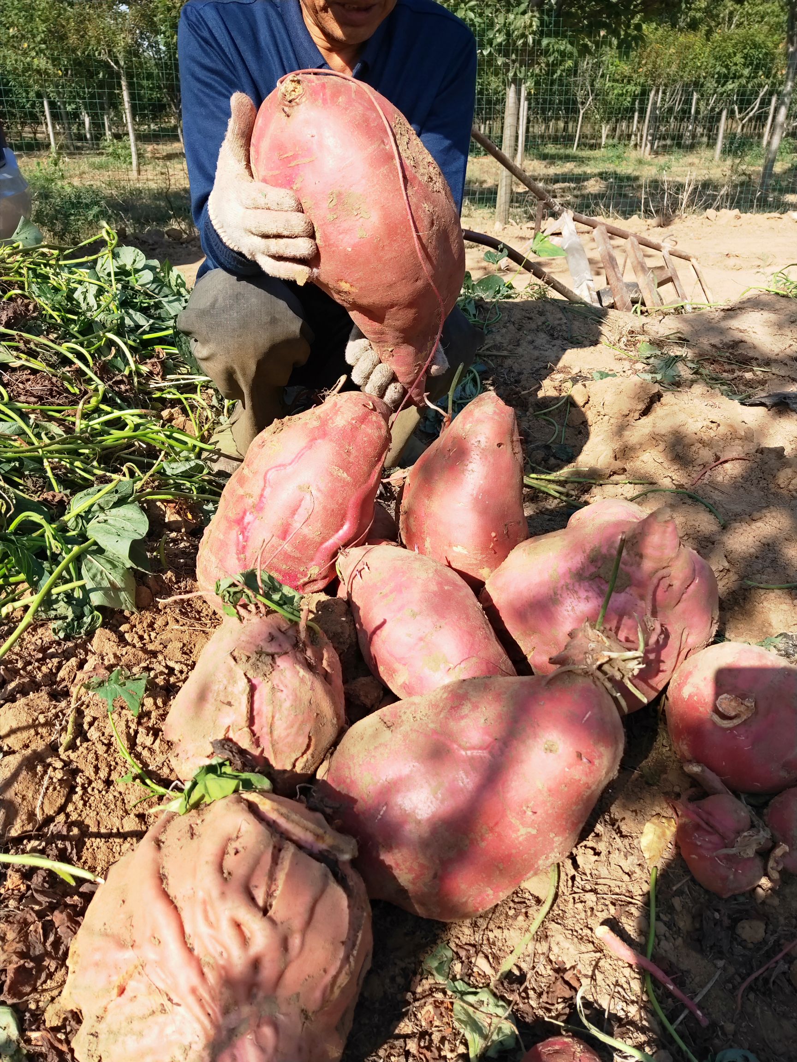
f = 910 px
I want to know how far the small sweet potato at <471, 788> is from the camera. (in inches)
Approx. 27.6 inches.

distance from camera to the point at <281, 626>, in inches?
Approx. 30.3 inches.

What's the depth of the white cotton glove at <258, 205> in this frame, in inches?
Approx. 34.2 inches.

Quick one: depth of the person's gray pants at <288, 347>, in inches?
Approx. 44.4 inches.

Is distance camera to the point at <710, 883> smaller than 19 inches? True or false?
False.

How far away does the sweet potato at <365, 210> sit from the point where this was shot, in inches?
Approx. 33.5 inches.

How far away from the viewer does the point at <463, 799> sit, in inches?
Approx. 27.6 inches.

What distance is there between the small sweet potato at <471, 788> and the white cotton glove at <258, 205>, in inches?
Approx. 22.3 inches.

